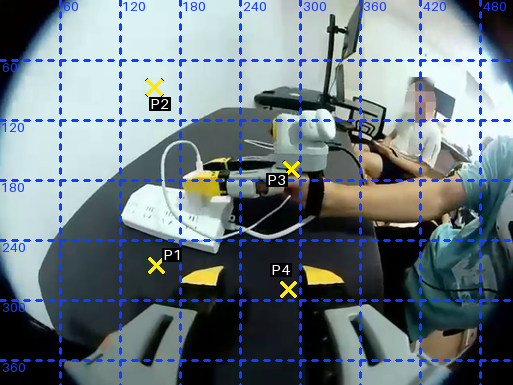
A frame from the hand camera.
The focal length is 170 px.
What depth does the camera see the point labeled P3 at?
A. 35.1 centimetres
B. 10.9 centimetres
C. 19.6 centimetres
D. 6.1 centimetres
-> C.
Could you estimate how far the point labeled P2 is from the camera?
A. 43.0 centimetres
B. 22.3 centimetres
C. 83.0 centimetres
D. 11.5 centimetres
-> A.
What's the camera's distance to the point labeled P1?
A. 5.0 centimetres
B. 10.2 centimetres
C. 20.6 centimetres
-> C.
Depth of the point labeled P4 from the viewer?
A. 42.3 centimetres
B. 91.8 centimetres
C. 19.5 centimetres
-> C.
